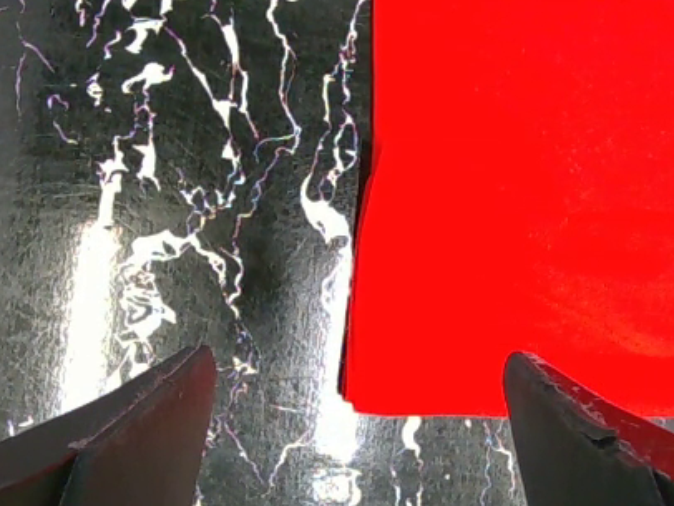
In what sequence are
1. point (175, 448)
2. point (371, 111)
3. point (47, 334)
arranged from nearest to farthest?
1. point (175, 448)
2. point (47, 334)
3. point (371, 111)

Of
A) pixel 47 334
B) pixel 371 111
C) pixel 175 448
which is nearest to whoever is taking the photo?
pixel 175 448

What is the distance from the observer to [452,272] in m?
0.324

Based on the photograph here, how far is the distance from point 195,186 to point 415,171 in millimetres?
106

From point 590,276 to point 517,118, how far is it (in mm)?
92

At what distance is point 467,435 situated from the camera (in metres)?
0.332

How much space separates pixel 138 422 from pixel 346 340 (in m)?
0.223

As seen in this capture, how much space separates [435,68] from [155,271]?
0.167m

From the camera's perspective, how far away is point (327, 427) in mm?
320

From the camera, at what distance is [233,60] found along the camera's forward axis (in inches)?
12.08

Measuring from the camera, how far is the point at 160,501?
0.365ft

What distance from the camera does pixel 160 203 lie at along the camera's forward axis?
30.3cm

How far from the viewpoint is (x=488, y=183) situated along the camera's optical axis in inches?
12.84

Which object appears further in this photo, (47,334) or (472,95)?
(472,95)

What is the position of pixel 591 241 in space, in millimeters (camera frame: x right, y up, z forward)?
(135, 6, 337)

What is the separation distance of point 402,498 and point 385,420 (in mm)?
43

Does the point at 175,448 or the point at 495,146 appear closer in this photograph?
the point at 175,448

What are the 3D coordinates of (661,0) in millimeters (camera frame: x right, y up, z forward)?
(172, 134, 339)

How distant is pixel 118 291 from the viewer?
301mm

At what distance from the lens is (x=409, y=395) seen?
0.323 m

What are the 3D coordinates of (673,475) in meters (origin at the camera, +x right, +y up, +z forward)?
(0.041, -0.027, 0.075)

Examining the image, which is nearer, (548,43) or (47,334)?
(47,334)

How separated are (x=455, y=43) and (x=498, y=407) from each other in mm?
186
